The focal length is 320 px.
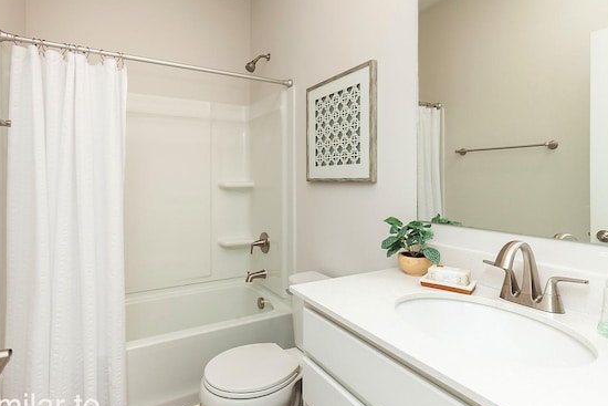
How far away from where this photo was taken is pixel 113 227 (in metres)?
1.46

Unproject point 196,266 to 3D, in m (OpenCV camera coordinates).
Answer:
(-0.82, 0.47, 2.39)

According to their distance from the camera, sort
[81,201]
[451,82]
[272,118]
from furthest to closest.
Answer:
[272,118], [81,201], [451,82]

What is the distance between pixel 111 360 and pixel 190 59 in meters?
2.00

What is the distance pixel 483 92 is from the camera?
42.1 inches

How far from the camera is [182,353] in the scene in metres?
1.66

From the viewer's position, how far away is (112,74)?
149 centimetres

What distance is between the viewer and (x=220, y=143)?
8.09 ft

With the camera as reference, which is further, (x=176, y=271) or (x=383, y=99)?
(x=176, y=271)

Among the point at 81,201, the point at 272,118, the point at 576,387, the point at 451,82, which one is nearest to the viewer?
the point at 576,387

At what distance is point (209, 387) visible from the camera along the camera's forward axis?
127 centimetres

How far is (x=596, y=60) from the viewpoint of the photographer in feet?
2.69

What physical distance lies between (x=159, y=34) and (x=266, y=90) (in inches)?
33.8

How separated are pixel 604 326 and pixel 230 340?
1.57 metres

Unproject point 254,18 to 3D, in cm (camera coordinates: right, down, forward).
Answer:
(-39, -146, 247)

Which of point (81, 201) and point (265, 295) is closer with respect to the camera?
point (81, 201)

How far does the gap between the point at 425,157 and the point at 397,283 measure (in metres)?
0.49

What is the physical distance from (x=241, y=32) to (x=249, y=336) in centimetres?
225

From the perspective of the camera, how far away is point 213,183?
8.05 ft

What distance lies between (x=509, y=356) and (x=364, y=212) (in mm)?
776

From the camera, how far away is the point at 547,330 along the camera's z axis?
2.61 feet

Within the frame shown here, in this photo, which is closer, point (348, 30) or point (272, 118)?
point (348, 30)

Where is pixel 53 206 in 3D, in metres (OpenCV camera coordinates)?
(-1.11, 0.01, 1.37)
